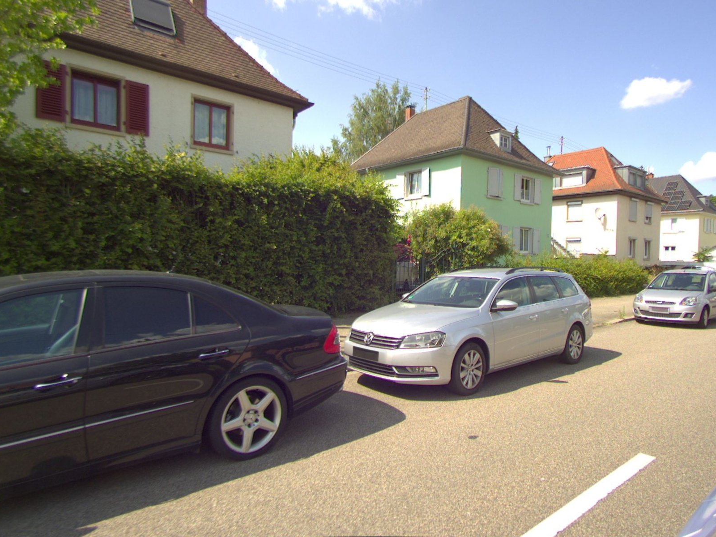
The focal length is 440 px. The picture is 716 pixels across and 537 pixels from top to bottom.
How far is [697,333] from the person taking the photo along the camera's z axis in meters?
9.87

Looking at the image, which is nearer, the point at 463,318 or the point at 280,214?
the point at 463,318

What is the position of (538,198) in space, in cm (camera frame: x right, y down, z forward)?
(1097, -412, 2653)

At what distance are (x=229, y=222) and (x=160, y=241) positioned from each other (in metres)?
1.41

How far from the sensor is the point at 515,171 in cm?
2512

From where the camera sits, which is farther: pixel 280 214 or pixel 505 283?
pixel 280 214

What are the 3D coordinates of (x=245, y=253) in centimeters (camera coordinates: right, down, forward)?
(-232, -30, 927)

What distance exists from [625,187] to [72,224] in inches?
1415

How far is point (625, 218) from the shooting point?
1344 inches

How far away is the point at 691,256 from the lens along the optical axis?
45.4 meters

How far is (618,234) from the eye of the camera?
33579 mm

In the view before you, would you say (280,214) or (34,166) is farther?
(280,214)

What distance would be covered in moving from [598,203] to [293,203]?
106 ft

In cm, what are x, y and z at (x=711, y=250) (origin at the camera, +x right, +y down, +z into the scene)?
(3309, -159, 4027)

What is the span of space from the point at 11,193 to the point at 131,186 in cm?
171

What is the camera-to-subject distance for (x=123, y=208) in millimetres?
8187

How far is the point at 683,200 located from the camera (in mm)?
46424

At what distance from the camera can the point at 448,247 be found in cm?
1551

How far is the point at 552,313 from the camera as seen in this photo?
20.9 feet

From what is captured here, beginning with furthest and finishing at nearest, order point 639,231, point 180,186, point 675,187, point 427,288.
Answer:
point 675,187
point 639,231
point 180,186
point 427,288

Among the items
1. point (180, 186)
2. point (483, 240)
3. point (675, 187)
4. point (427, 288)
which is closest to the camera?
point (427, 288)

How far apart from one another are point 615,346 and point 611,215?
3033 cm

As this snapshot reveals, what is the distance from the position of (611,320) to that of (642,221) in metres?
30.0
